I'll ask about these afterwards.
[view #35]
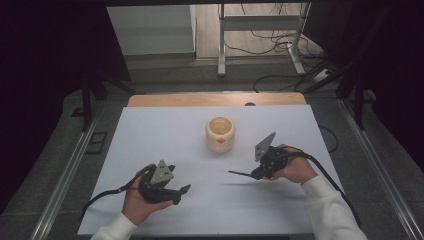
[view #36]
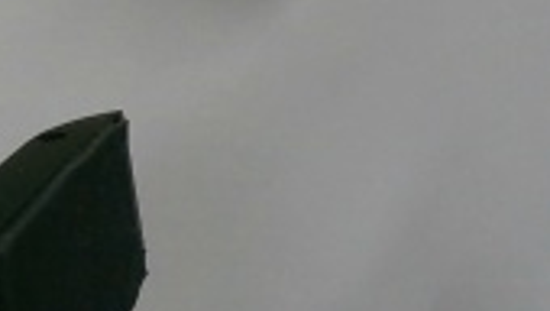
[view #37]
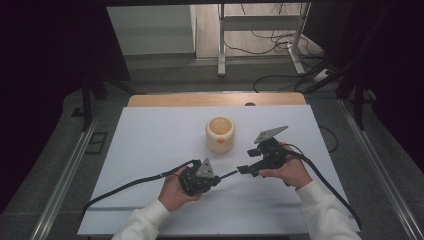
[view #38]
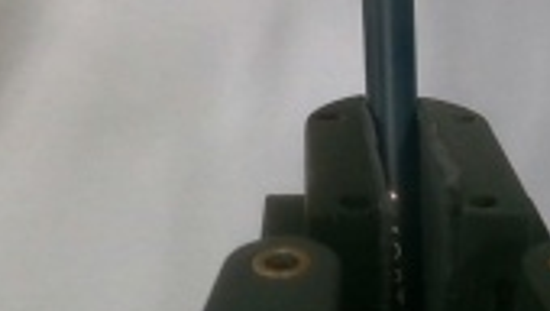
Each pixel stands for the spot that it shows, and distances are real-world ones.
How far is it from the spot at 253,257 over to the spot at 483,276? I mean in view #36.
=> approx 61 mm
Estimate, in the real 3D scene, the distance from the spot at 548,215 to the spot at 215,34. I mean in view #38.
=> roughly 92 mm
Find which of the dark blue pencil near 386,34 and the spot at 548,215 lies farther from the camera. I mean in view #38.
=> The spot at 548,215 is more distant.
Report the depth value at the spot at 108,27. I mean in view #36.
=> The camera is 246 mm from the spot at 108,27.
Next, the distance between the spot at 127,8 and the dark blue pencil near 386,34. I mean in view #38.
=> Around 112 mm, point to point.
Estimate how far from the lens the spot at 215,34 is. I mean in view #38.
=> The camera is 182 mm from the spot at 215,34.
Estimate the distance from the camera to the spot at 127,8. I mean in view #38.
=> 189 mm from the camera.
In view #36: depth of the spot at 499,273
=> I'd say 176 mm.
